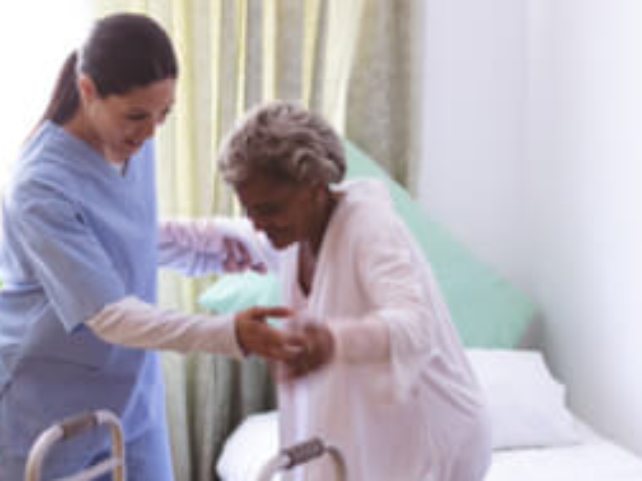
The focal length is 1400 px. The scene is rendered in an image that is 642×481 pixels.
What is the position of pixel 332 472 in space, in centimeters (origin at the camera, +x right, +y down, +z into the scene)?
(2, 41, 248)

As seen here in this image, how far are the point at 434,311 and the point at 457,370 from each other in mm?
131

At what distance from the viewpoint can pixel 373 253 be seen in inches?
96.1

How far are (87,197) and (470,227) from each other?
5.97ft

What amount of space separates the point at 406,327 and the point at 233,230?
26.3 inches

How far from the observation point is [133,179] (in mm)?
2674

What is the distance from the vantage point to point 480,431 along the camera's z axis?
2.58 m

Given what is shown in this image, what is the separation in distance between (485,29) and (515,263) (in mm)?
682

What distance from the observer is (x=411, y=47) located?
3940mm

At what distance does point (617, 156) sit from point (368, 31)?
0.75 metres

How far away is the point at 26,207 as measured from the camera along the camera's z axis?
2433 millimetres

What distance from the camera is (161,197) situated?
3753mm

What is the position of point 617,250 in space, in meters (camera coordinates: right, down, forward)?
(0.75, 0.03, 3.69)

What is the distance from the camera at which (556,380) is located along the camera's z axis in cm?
399

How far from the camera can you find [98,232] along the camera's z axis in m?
2.54

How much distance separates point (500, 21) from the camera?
13.5 feet

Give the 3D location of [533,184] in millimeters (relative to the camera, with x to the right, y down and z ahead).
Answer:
(607, -156, 4148)

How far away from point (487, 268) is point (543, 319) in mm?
301
